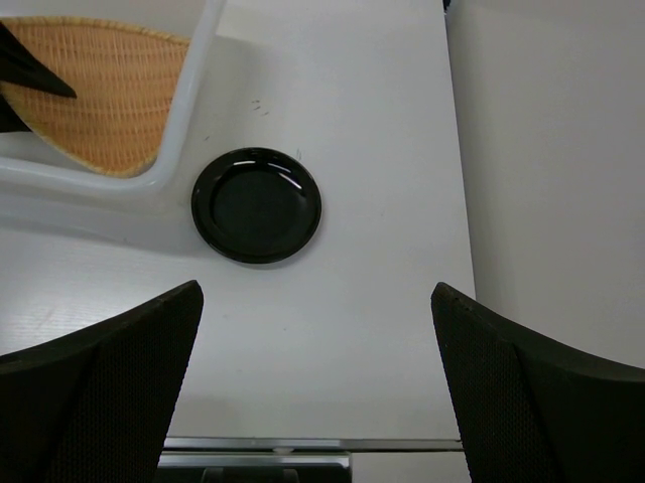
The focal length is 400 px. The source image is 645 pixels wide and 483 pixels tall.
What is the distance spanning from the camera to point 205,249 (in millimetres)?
447

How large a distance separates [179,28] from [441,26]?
0.405m

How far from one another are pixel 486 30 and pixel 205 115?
43.8 cm

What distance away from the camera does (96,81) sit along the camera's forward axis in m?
0.464

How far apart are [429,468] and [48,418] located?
42.6 cm

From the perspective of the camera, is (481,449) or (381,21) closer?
(481,449)

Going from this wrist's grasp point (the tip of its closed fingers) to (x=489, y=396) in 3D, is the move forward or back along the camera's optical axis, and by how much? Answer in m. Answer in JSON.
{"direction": "back", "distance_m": 0.055}

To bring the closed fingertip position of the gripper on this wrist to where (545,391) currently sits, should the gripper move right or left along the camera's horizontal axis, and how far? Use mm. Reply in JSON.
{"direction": "right", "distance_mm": 44}

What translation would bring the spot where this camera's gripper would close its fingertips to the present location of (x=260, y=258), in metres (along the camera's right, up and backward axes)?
(-0.073, -0.003, -0.291)

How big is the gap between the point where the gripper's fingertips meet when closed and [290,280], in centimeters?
30.9

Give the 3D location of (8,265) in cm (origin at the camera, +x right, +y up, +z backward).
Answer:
(-33.3, -2.7, -40.3)

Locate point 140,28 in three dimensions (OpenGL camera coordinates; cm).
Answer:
(-23.9, 26.3, -49.0)

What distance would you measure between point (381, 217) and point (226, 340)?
236 mm

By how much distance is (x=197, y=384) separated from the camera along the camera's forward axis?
0.399 m

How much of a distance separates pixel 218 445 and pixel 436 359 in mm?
251

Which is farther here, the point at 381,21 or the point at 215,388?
the point at 381,21

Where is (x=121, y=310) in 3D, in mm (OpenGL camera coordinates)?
(-219, -75, -410)

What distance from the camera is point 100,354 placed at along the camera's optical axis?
0.084 metres

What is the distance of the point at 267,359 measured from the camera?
421mm

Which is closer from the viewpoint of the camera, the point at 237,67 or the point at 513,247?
the point at 513,247

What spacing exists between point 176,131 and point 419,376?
14.10 inches

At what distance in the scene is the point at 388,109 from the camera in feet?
1.847

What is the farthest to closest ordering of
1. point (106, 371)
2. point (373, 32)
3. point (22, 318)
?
point (373, 32), point (22, 318), point (106, 371)

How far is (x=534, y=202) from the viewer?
1.630ft

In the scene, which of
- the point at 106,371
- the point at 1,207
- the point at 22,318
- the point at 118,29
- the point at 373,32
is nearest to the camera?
the point at 106,371

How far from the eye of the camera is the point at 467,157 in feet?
1.841

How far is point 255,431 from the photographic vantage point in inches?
15.58
